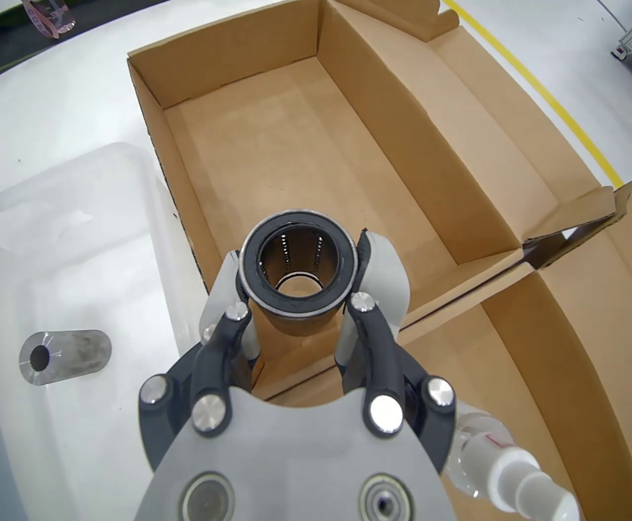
From where the picture was taken, the metal sleeve at pixel <64, 356> is about 15.8 centimetres away.
The surface at <511, 148> lies at roughly 23.9 centimetres from the camera.
Comparing the surface at <507, 314> with the surface at <363, 266>, the object at greater depth is the surface at <507, 314>.
In this photo, of the surface at <355, 130> and the surface at <468, 317>, the one closer to the camera is the surface at <468, 317>.
The depth at the surface at <103, 394> is 19.4 centimetres.
From the metal sleeve at pixel <64, 356> to the surface at <468, 317> it is 32.5 centimetres.
Looking through the camera, the surface at <469, 39> is about 31.4 centimetres away.
